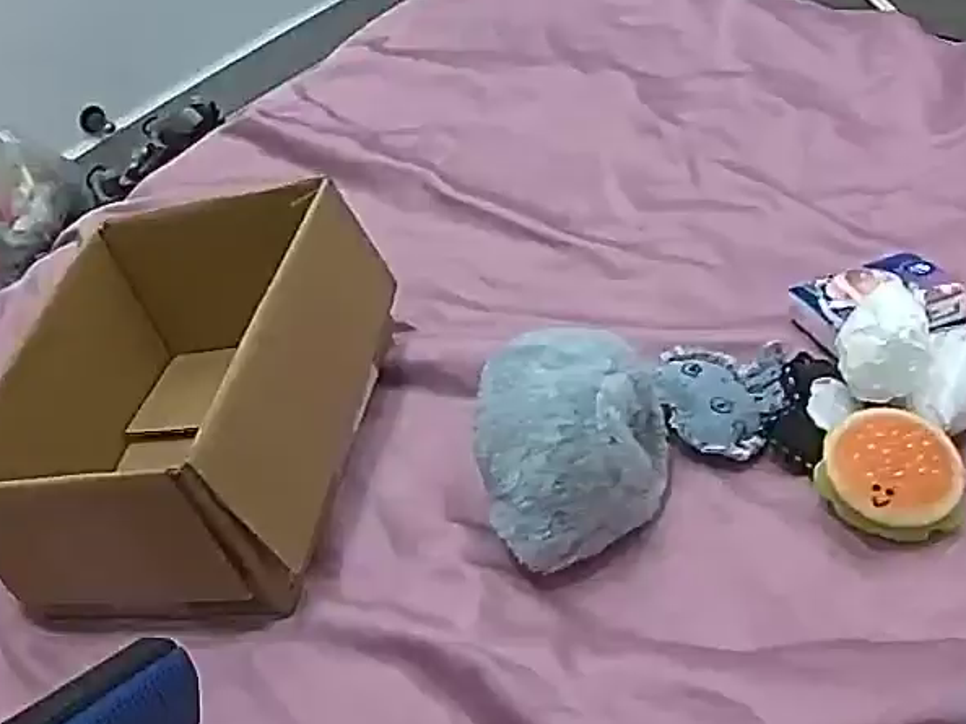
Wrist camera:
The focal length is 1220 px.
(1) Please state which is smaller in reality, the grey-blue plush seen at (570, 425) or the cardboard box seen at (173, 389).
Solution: grey-blue plush
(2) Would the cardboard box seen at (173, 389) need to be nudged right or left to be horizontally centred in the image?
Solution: right
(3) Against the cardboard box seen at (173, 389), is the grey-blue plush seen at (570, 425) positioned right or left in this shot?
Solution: right
